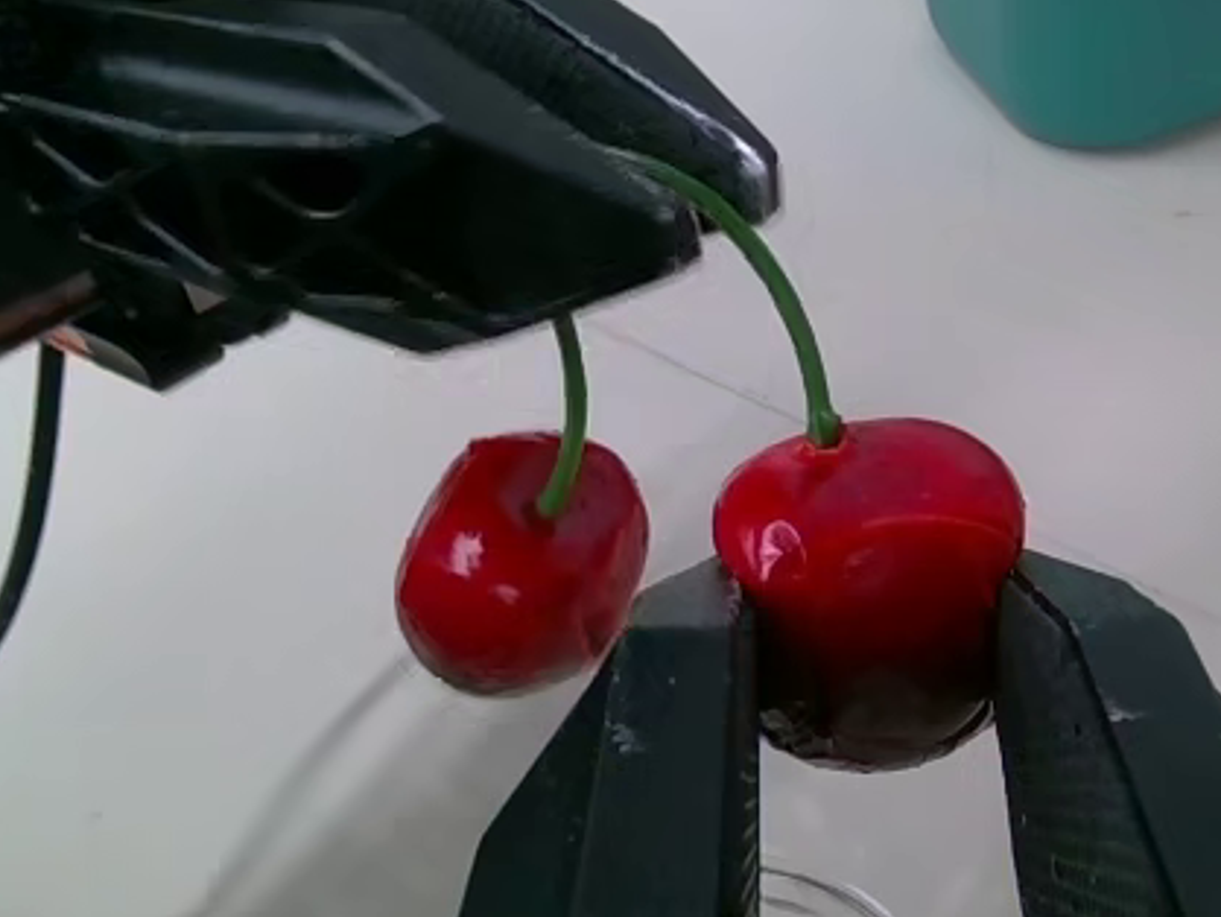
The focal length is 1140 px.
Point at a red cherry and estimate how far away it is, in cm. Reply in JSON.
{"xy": [874, 547], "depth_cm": 8.5}
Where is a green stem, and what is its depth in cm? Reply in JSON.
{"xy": [822, 424], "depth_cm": 9.4}
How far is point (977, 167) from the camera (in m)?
0.45
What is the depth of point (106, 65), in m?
0.10
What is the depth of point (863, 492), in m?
0.09
